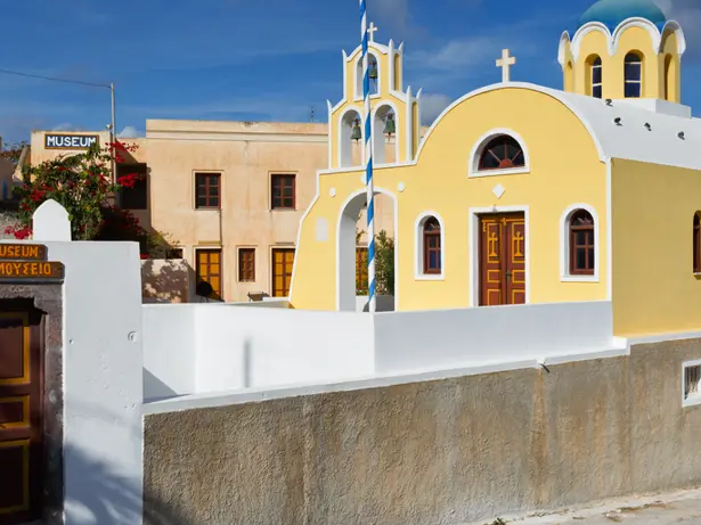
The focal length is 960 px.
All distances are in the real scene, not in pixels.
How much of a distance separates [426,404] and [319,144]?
1732 cm

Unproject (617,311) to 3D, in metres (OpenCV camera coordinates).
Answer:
(3.98, 0.73, 14.24)

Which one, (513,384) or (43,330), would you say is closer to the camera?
(43,330)

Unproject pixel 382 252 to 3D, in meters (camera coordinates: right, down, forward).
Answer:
(0.94, -0.30, 28.25)

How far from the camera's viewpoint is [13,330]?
8151 mm

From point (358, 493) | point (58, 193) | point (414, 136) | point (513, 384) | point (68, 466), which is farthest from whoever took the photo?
point (58, 193)

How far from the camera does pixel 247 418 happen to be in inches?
359

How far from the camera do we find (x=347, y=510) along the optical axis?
9.94 meters

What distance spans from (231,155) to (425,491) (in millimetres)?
17141

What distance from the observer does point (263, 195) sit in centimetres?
2666

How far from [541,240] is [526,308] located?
2877 mm

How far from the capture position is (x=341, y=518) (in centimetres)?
988

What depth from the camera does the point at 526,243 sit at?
1554 centimetres

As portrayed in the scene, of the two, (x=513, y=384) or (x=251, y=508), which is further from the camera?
(x=513, y=384)

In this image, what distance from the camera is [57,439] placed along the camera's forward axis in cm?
817

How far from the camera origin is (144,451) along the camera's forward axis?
8.43 meters

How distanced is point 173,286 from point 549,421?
12.7 metres

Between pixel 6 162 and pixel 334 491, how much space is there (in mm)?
18039

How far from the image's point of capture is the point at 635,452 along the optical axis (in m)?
14.0

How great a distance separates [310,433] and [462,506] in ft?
8.41

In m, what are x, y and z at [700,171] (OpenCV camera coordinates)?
(5.92, -1.54, 16.12)

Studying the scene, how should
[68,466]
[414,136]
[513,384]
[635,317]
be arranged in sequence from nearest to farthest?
[68,466]
[513,384]
[635,317]
[414,136]

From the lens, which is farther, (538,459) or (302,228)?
(302,228)
